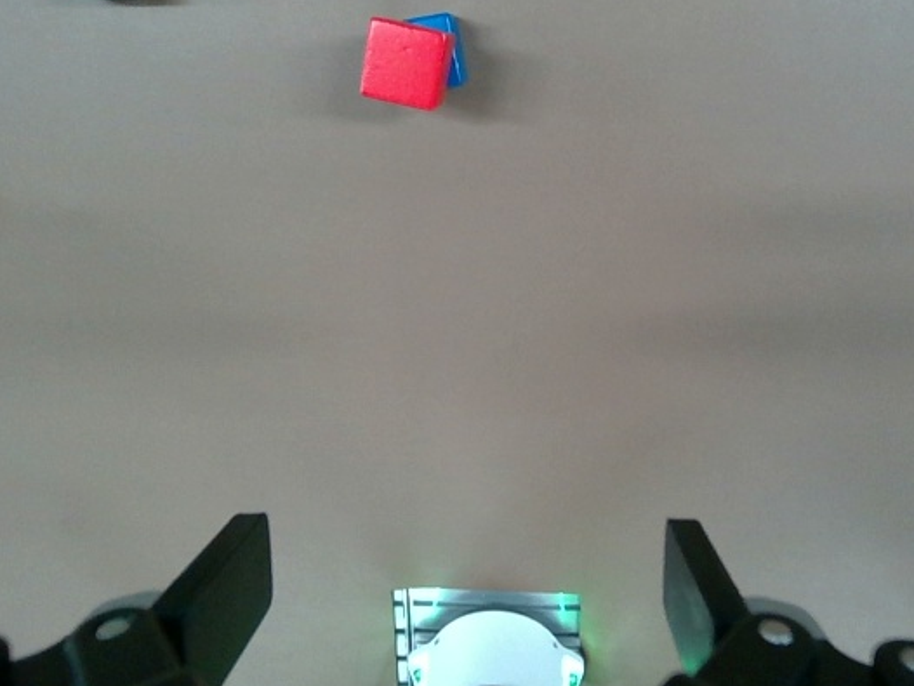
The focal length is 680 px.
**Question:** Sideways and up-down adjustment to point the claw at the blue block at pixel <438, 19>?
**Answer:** left by 1.6 inches / up by 8.3 inches

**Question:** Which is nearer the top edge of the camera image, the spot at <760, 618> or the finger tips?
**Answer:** the finger tips

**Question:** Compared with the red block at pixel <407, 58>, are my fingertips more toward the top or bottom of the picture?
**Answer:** bottom

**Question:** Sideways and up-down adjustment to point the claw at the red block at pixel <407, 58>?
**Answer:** left by 2.3 inches / up by 6.9 inches

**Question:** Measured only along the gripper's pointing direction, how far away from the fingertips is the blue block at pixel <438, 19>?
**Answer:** 12.9 inches

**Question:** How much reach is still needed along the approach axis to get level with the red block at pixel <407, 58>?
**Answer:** 11.3 inches

